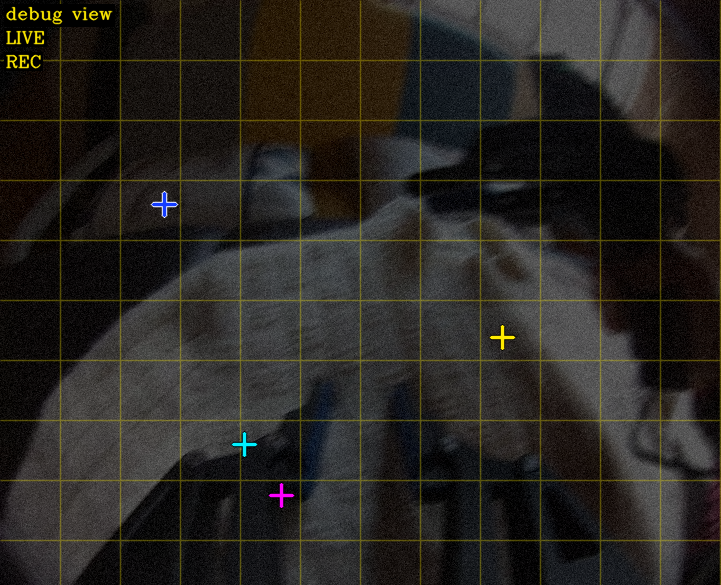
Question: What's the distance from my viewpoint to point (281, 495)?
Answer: roughly 0.06 m

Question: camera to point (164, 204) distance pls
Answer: roughly 0.34 m

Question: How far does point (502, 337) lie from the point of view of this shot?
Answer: roughly 0.15 m

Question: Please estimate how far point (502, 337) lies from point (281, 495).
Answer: roughly 0.14 m

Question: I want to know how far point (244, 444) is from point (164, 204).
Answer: roughly 0.44 m

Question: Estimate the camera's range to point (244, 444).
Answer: roughly 0.10 m

